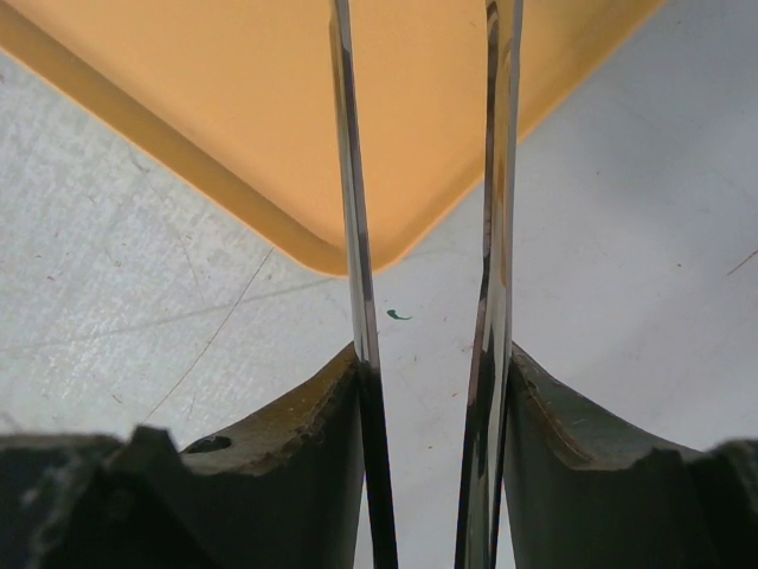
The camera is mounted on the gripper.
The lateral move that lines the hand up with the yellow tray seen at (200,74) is 8.8 centimetres left.
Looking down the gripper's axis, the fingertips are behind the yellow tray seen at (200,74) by 10.4 centimetres.
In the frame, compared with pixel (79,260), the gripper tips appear lower.
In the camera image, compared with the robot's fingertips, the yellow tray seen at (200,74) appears higher.
